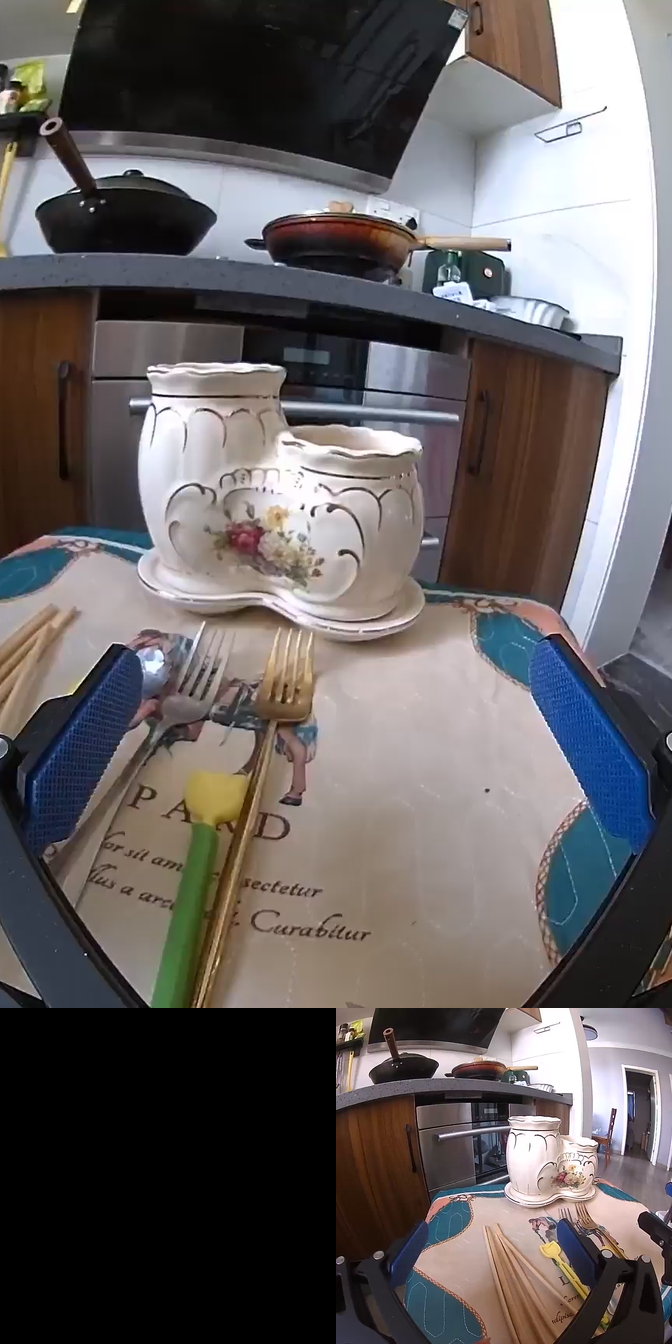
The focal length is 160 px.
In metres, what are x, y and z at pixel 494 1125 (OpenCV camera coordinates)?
(-0.035, -0.208, 0.626)

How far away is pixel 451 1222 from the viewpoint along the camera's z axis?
229mm

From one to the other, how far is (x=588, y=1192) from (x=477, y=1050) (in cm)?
124.7

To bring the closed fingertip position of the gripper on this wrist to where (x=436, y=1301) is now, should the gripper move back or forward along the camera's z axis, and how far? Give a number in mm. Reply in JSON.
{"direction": "back", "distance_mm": 19}

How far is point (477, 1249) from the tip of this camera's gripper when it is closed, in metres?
0.09

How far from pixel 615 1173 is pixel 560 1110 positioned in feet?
4.96

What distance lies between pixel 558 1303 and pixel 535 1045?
1.54 meters

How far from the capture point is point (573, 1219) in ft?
0.79

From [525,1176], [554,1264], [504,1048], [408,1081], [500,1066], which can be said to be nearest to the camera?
[554,1264]

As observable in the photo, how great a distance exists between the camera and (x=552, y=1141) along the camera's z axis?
0.22 metres

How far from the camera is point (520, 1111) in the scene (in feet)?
2.31

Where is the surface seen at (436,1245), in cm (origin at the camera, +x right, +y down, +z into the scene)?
(-8.7, 9.3, 18.3)

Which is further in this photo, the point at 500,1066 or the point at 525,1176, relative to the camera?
the point at 500,1066

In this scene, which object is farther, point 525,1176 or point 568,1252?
point 525,1176

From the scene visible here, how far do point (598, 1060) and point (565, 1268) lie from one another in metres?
4.04

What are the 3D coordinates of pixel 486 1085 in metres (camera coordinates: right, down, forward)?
(-0.058, -0.328, 0.511)

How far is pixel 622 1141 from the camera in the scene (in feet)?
8.94

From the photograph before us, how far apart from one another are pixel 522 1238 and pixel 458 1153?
1.402 ft

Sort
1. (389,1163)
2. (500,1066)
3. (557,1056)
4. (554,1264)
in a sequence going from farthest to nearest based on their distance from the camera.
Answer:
1. (557,1056)
2. (500,1066)
3. (389,1163)
4. (554,1264)

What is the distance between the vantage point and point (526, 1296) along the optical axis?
0.408ft

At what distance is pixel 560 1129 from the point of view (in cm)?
101.1

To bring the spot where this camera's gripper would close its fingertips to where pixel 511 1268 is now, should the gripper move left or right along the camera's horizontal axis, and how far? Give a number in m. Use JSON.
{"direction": "right", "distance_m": 0.021}

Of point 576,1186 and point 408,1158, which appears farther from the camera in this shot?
point 408,1158

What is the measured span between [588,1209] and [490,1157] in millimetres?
473

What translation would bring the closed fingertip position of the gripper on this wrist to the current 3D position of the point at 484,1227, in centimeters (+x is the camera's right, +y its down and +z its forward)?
(-1.7, 4.1, 9.7)

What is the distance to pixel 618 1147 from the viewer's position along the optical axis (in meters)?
2.84

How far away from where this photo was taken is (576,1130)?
1.05 m
